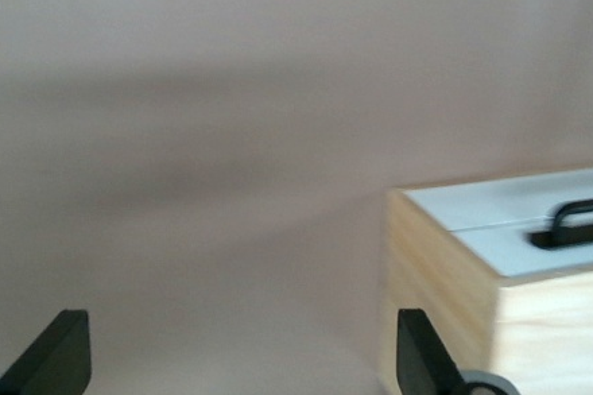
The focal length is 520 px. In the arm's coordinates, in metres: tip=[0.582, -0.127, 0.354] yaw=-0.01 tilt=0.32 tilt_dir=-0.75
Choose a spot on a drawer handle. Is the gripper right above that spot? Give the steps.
Drawer handle: pixel (559, 235)
Spot straight below the gripper: (177, 84)
Gap right in the image: about 0.303 m
Gap up in the image: about -0.120 m
Image right, in the arm's axes = (cos(yaw), sin(yaw)) = (cos(-0.01), sin(-0.01)) = (1.000, -0.010)
Image up, in the arm's axes = (-sin(yaw), cos(yaw)) = (0.010, 1.000)
Move = gap right * image right + gap up * image up = 0.303 * (1.000, -0.010) + (-0.120) * (0.010, 1.000) = (0.302, -0.123) m
Target = tip + move = (0.582, -0.127) + (0.302, -0.123) = (0.884, -0.250) m
Distance to move = sqrt(0.302^2 + (-0.123)^2) = 0.326 m
Lined up (within 0.02 m)? 0.326 >= 0.02, so no
